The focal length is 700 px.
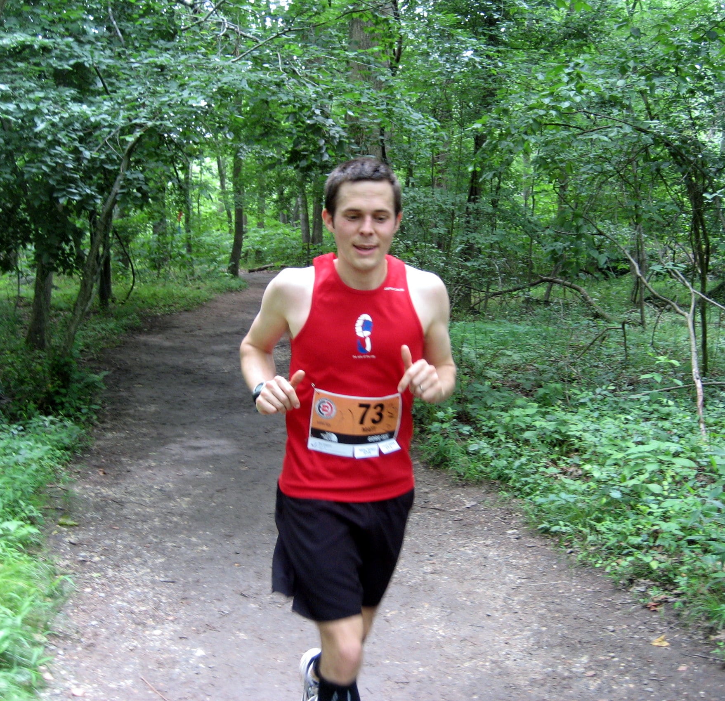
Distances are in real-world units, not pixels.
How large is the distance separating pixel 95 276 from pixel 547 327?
577 centimetres

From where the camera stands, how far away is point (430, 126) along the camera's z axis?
805cm

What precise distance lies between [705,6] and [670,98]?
900mm

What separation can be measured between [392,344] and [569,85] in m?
5.47

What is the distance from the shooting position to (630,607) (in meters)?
4.29

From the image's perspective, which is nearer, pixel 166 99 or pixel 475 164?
pixel 166 99

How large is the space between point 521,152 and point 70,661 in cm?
617

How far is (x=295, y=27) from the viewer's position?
9070 millimetres

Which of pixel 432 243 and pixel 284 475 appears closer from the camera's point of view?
pixel 284 475

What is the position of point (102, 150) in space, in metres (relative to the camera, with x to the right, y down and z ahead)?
(-2.93, -2.25, 7.87)

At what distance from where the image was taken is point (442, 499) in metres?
6.34

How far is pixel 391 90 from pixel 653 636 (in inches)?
244

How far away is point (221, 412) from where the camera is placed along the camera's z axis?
355 inches

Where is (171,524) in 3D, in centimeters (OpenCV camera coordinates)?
(-156, 142, 571)

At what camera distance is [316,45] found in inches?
355

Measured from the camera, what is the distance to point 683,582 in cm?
418

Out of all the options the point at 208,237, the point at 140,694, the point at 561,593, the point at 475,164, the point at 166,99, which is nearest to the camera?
the point at 140,694

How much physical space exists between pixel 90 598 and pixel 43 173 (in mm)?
5062

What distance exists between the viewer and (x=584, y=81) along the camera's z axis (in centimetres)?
691

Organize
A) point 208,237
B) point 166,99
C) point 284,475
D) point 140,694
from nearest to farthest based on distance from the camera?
point 284,475 → point 140,694 → point 166,99 → point 208,237

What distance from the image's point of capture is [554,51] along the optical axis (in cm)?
1247

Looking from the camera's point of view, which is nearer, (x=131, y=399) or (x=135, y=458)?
(x=135, y=458)

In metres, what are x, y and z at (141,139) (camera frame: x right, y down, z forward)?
(-2.42, -2.31, 7.66)
